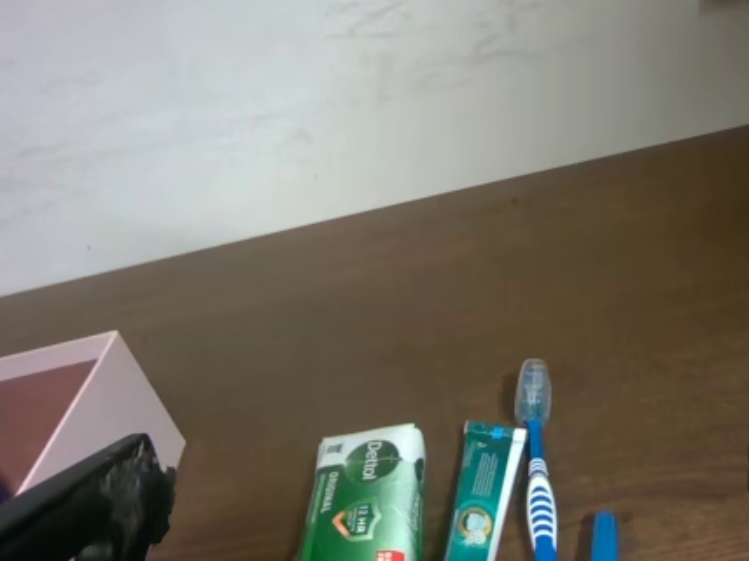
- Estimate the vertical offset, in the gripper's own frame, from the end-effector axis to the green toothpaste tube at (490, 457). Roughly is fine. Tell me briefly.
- It's 0.14 metres down in the gripper's frame.
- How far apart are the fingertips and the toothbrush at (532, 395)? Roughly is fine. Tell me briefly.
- roughly 0.23 metres
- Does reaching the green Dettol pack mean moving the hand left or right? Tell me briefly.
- I'd say left.
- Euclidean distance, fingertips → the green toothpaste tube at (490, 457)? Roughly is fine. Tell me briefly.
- My estimate: 0.21 metres.
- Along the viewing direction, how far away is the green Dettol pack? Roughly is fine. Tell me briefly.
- Estimated at 0.24 metres.
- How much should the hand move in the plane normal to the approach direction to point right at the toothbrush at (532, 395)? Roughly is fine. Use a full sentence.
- It's 0.05 metres right and 0.13 metres down in the gripper's frame.
